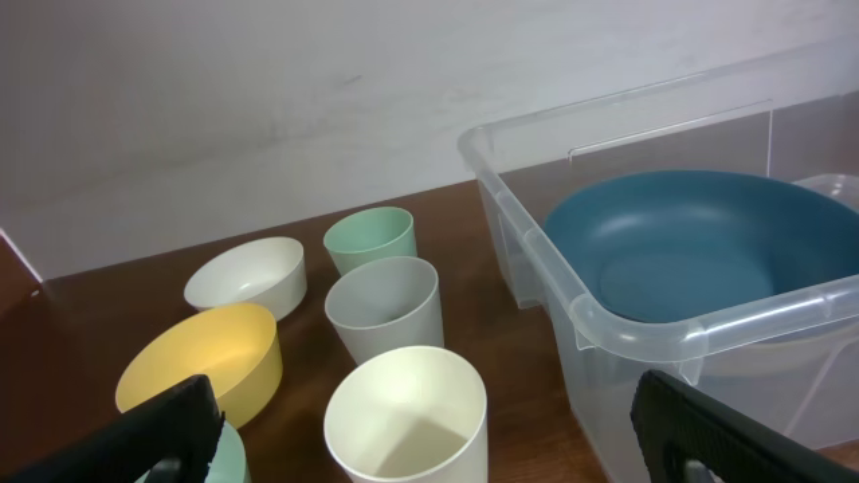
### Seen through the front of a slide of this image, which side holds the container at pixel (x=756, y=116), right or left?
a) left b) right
b

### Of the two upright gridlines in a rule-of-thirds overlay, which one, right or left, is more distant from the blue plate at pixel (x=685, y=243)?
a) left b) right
a

